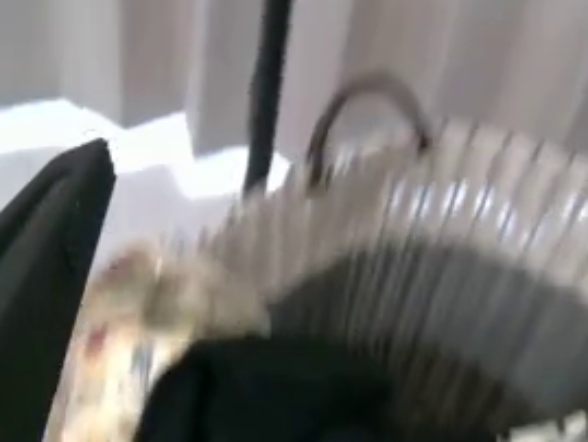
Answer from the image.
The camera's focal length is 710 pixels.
[request] Give me the depth of point [134, 294]. Roughly is fine.
[reply] Looks like 45 cm.
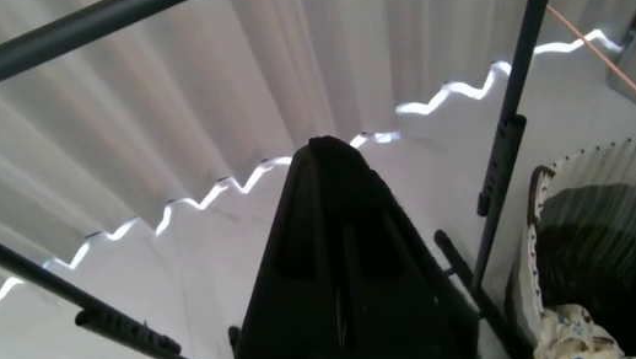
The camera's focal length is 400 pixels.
[request] Give me the depth of point [420, 148]. Roughly is fine.
[reply] Looks like 154 cm.
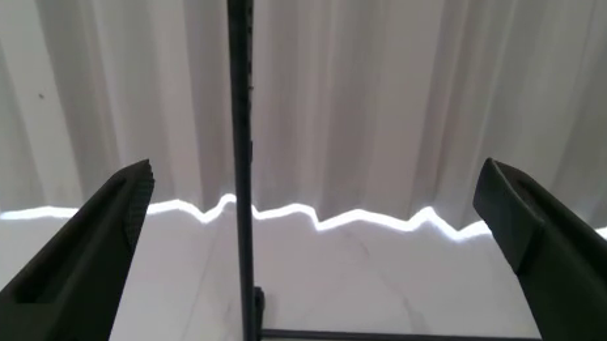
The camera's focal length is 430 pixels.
[request] Give me the depth of point [75, 82]. Roughly is fine.
[reply] Looks like 105 cm.
